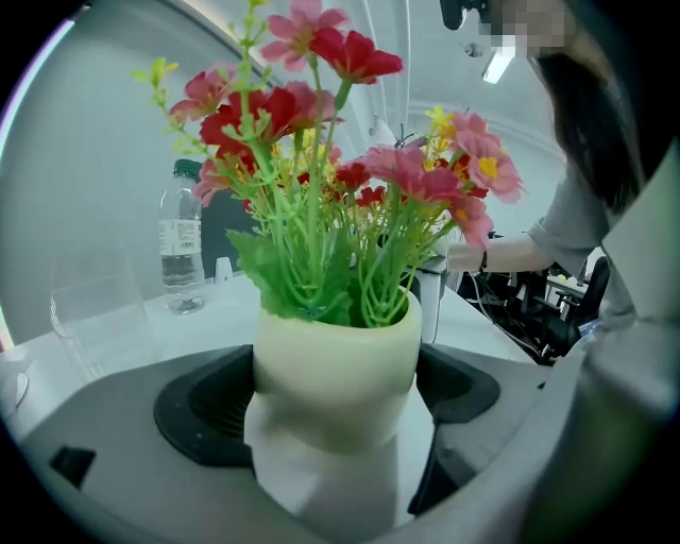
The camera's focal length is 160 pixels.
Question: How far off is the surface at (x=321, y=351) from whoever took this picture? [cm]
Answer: 6.6 cm.

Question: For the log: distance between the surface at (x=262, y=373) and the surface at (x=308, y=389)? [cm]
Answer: 3.0 cm.

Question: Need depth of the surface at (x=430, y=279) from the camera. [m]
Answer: 0.151 m.

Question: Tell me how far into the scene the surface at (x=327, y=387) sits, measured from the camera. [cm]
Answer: 6.4 cm.

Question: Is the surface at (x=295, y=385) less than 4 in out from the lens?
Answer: Yep.

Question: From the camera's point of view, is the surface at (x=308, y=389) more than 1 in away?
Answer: Yep.

